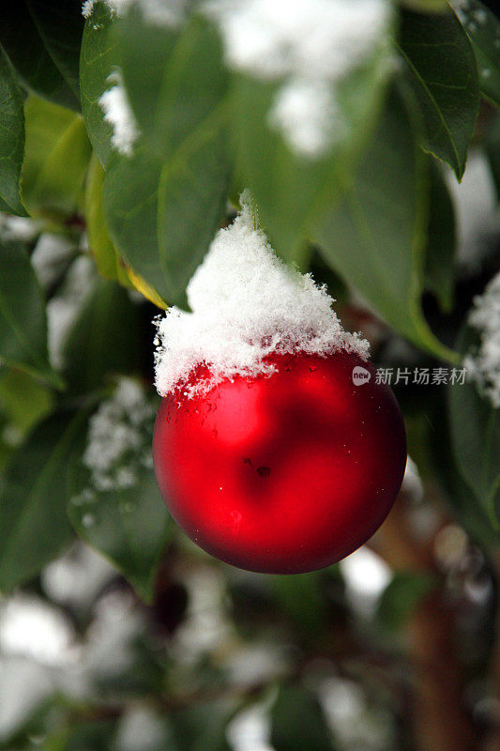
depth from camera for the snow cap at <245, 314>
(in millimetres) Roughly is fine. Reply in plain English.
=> 286 mm, roughly.
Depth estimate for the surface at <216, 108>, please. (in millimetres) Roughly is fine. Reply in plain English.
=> Around 213 mm.
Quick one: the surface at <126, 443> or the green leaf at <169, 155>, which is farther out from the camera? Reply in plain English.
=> That's the surface at <126, 443>.
